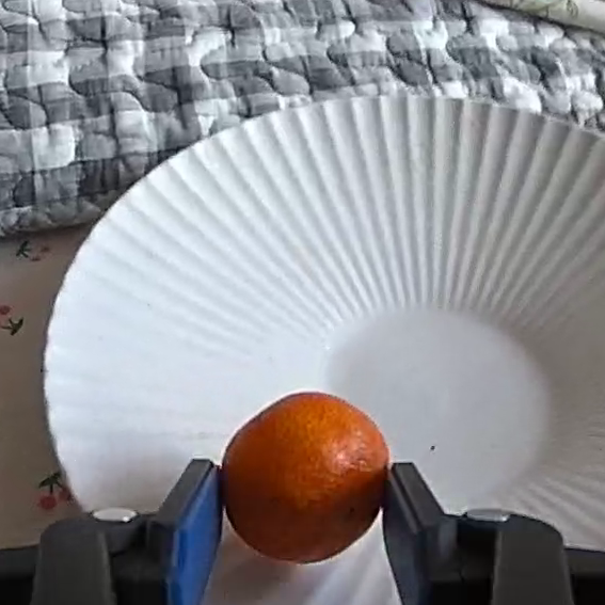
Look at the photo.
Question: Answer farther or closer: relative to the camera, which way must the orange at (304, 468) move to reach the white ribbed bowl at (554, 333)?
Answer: farther

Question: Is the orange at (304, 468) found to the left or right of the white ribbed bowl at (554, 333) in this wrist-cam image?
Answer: left

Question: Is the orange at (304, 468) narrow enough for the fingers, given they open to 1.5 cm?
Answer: nope

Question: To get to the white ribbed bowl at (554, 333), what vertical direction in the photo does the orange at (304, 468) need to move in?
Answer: up

